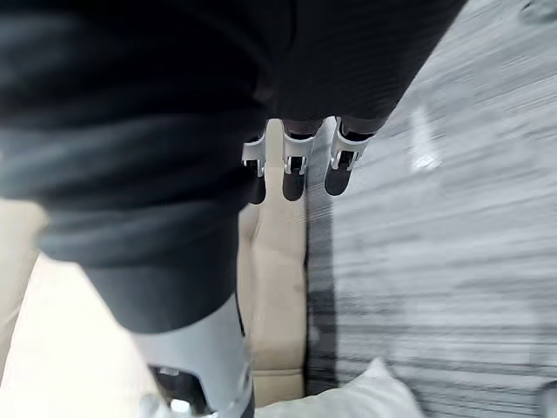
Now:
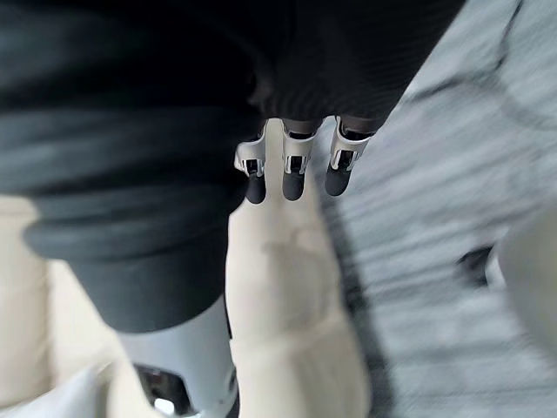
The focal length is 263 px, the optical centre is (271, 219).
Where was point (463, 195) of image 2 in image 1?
[463, 289]
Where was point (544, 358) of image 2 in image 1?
out of view
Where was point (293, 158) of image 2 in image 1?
on the gripper
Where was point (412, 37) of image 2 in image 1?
on the gripper
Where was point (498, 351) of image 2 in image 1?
out of view
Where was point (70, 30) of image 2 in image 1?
on the gripper
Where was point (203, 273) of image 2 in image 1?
on the gripper
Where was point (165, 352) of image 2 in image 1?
on the gripper
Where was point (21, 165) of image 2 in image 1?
on the gripper
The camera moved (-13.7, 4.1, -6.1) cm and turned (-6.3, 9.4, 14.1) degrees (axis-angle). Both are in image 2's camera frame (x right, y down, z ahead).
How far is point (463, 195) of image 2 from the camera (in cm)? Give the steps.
Match in image 1: (463, 289)
Lens distortion: small
Without the rotation = (463, 289) rotated by (6.3, -9.4, -14.1) degrees = (408, 216)
Parallax in x = 408 - 463 = -55 px
Pixels from centre = 408 - 271 = 137 px
Depth = (focal length * move right - pixels from centre * move ahead) / parallax = (263 * (-13.7) - 137 * (-6.1)) / (-55) = (-3603.1 - (-835.7)) / (-55) = -2767.4 / (-55) = 50.3 cm
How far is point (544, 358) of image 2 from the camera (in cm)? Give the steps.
Match in image 1: out of view, so can't triangulate
Depth: about 42.2 cm
